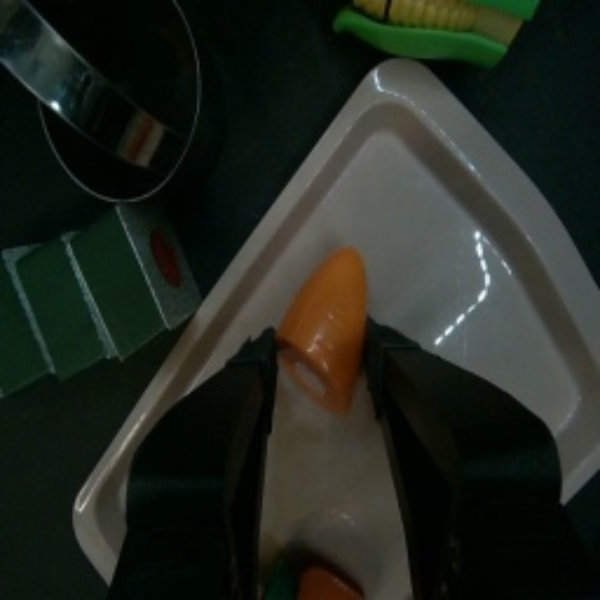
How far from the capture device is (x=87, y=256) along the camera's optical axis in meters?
0.12

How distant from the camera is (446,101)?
135 mm

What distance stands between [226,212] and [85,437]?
10.5 centimetres

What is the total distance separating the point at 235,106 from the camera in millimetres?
152

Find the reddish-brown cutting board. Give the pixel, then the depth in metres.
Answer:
(446, 223), 0.151 metres

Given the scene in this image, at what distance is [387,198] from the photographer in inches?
5.94

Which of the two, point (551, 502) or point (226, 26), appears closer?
point (551, 502)

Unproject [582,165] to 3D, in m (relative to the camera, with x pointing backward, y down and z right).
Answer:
(-0.145, -0.040, 0.112)

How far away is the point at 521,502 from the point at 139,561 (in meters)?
0.07

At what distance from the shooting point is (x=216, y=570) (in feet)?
0.21

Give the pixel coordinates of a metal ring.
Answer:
[106, 106]

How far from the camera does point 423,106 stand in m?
0.14

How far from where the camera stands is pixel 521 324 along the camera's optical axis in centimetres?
15.4

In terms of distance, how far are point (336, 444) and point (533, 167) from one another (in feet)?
0.39

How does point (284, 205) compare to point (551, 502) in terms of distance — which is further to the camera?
point (284, 205)

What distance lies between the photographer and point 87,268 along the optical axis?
12.5cm

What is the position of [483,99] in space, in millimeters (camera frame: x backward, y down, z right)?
(-144, -59, 72)

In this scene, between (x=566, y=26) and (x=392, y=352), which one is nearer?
(x=392, y=352)
